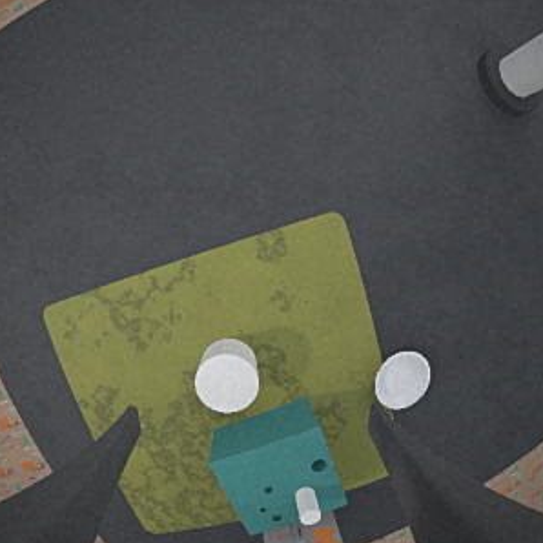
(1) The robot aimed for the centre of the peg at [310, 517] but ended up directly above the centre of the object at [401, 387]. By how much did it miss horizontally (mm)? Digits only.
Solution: 138
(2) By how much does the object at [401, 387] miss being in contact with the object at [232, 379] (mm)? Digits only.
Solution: 118
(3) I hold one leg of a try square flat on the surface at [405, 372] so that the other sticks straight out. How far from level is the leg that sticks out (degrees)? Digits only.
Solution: 90
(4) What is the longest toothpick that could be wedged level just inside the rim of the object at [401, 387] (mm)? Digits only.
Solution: 57
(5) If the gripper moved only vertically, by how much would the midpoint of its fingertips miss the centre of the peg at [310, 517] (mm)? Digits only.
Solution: 156
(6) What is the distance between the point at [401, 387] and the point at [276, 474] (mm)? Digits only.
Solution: 158
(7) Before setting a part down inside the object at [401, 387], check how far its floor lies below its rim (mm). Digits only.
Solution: 10
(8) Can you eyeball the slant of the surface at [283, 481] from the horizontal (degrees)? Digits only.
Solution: 1
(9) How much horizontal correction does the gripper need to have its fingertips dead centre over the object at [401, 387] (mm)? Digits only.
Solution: 166
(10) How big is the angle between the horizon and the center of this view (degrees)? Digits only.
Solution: 84
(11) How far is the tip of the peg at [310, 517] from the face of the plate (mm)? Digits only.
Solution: 33
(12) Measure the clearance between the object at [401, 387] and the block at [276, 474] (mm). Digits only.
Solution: 65
